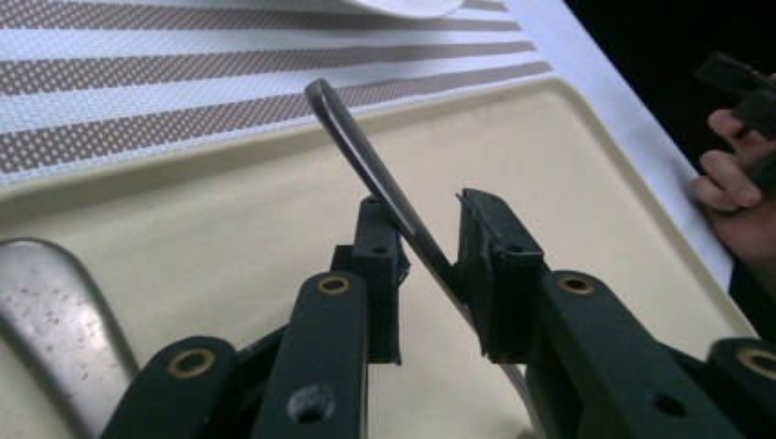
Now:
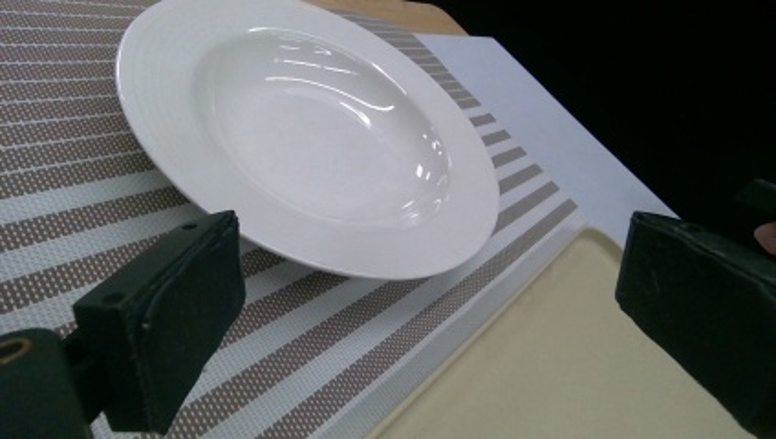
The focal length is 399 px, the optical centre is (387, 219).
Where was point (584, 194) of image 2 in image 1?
[562, 65]
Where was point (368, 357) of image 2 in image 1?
[304, 96]
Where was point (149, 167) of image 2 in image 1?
out of view
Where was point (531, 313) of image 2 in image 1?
[486, 126]
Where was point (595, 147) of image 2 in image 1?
[581, 33]
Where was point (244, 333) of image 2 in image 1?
[162, 26]
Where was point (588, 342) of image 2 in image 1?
[540, 169]
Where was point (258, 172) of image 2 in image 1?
out of view
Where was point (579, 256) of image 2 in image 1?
[545, 105]
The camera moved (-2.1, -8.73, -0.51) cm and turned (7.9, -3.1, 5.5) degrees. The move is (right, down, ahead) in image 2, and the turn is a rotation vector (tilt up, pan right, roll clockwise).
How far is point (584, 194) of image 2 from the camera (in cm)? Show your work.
Same point in image 1: (562, 65)
Lens distortion: small
Corrected for the turn = (562, 65) rotated by (-7.9, 3.1, -5.5) degrees = (567, 106)
Disparity in y = 106 − 194 = -88 px
Pixels from centre = 106 − 219 = -113 px
Depth = (focal length × move down − pixels from centre × move ahead) / disparity = (399 × (-8.73) − (-113) × (-0.51)) / (-88) = (-3483.27 − 57.63) / (-88) = -3540.9 / (-88) = 40.2 cm
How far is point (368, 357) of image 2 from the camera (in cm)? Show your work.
Same point in image 1: (304, 96)
Lens distortion: small
Corrected for the turn = (304, 96) rotated by (-7.9, 3.1, -5.5) degrees = (320, 162)
Disparity in y = 162 − 357 = -195 px
Pixels from centre = 162 − 219 = -57 px
Depth = (focal length × move down − pixels from centre × move ahead) / disparity = (399 × (-8.73) − (-57) × (-0.51)) / (-195) = (-3483.27 − 29.07) / (-195) = -3512.34 / (-195) = 18.0 cm
